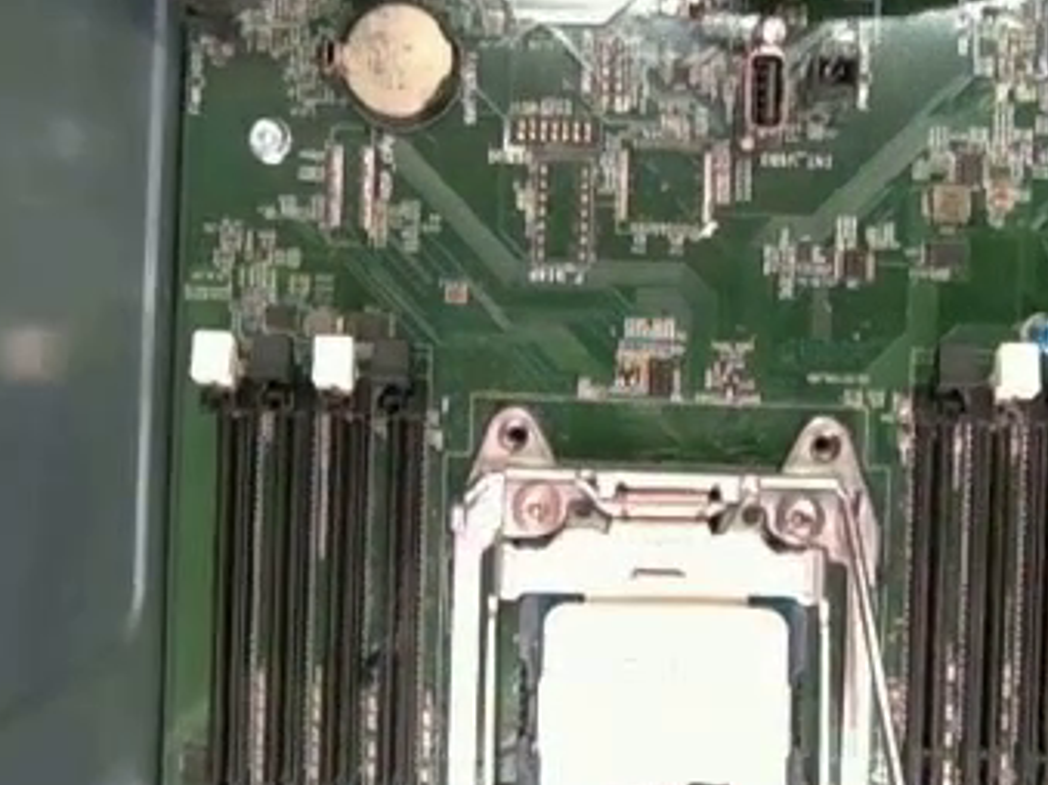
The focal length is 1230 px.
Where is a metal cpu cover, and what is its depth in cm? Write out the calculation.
Position in the image: (656, 622)
Edges: (452, 679), (867, 679)
Size in the image = 867 - 452 = 415 px
Real size ≈ 7.4 cm
Depth = focal length · real size / size in the image = 1230 · 7.4 / 415 = 21.9 cm
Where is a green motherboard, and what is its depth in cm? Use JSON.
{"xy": [768, 353], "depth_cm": 22.1}
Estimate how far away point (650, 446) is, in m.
0.22
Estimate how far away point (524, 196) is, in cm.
22.2
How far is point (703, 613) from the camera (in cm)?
21.3
